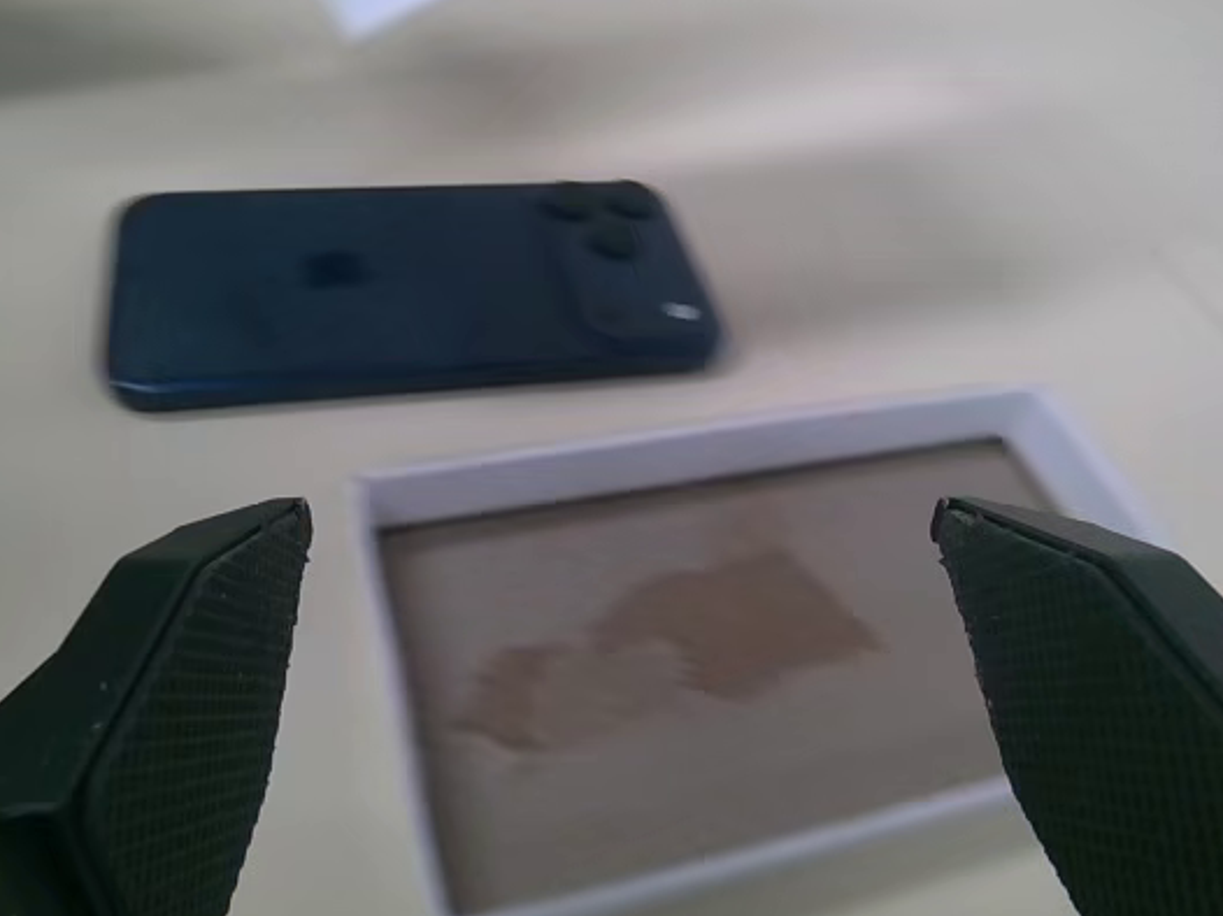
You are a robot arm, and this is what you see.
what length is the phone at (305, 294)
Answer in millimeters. about 155 mm
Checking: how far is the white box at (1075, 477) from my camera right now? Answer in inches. about 8.8 in
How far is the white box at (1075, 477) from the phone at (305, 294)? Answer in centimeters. about 19.8 cm
